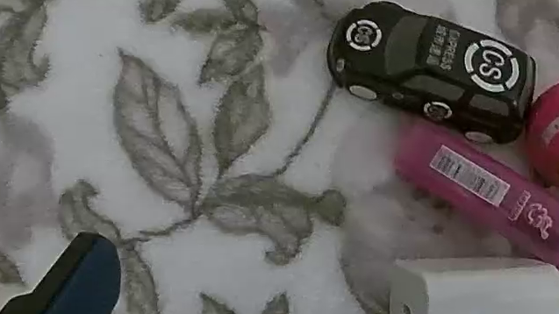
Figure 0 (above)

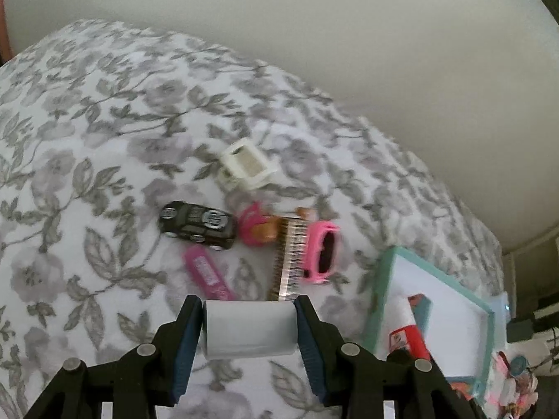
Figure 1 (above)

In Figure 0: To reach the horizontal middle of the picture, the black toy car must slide left.
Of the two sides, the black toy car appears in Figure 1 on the left.
